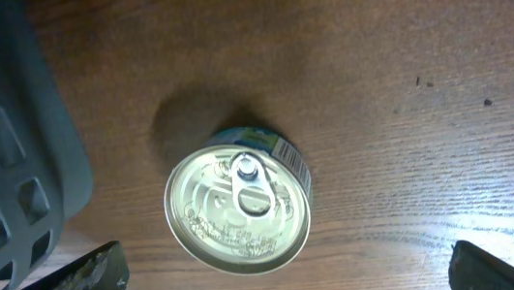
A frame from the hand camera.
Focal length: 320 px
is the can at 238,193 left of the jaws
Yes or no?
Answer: Yes
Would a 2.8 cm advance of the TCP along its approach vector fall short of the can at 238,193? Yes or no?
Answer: Yes
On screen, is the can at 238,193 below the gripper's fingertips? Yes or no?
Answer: No
